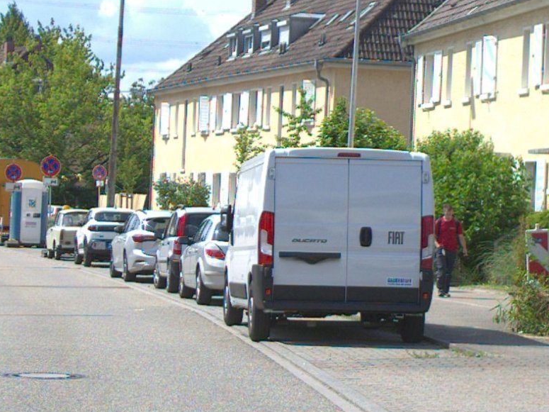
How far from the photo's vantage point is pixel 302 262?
2739 cm

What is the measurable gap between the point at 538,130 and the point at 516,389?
33.7 m

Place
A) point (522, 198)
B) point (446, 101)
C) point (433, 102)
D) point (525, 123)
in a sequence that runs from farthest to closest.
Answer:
point (433, 102) > point (446, 101) > point (525, 123) > point (522, 198)

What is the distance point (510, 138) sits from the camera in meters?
57.2

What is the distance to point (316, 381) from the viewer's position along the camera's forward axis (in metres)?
21.9

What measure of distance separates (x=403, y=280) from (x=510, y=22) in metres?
31.0

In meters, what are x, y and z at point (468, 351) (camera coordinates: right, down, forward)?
(2.12, 1.57, 26.62)

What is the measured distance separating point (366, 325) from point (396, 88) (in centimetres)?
4858

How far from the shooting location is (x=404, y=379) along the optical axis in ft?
72.7

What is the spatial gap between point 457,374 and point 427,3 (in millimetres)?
55866

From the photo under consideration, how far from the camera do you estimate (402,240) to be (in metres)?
27.6

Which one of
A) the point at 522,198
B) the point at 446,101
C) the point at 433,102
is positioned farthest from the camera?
the point at 433,102

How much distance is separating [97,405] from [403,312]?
9.36 meters

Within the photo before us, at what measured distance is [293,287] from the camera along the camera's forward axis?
27.2m

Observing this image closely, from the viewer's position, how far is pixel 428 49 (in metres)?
77.0

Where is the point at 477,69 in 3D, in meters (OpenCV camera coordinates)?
(5.10, -3.39, 61.31)

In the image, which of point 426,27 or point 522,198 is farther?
point 426,27

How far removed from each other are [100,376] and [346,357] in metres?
4.33

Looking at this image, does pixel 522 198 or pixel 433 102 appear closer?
pixel 522 198

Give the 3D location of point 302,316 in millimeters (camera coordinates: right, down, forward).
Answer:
(324, 1273, 28115)

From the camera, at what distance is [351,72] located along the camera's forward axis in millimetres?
76902

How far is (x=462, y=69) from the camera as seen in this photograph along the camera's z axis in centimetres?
6295

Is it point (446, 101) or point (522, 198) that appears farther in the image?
point (446, 101)
